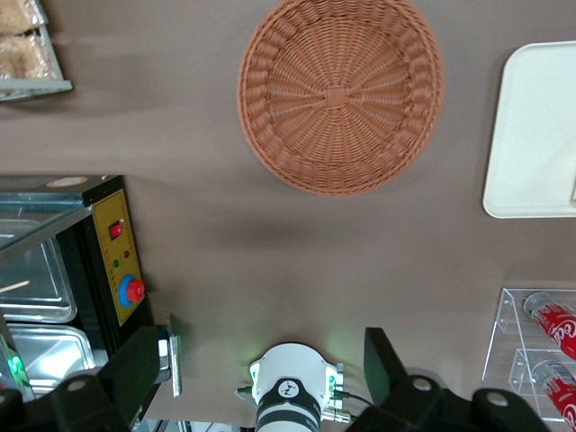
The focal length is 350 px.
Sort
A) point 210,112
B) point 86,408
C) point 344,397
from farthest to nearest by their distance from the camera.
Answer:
1. point 344,397
2. point 210,112
3. point 86,408

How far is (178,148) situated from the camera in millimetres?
599

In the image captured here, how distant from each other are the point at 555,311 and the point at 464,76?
0.43 m

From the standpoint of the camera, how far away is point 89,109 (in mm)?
588

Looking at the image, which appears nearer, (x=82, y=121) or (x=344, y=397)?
(x=82, y=121)

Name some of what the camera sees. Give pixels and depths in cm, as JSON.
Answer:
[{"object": "tray", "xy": [530, 135], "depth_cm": 54.0}, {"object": "basket", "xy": [340, 94], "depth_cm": 53.3}]

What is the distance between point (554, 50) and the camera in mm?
496

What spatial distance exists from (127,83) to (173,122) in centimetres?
9.4

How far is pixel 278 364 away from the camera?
2.242 ft

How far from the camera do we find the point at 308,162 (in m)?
0.57

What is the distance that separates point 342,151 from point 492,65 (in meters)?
0.25

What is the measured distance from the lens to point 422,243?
624 millimetres

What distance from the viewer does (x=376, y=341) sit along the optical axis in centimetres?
13.1

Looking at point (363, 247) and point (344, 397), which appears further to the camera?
point (344, 397)

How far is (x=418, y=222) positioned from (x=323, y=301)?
23.6 cm

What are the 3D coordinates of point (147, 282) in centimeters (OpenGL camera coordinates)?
(-29.2, -12.5, -71.0)

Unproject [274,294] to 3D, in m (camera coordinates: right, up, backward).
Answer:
(-0.031, -0.147, -0.693)

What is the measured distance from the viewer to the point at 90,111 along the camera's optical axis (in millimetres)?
589
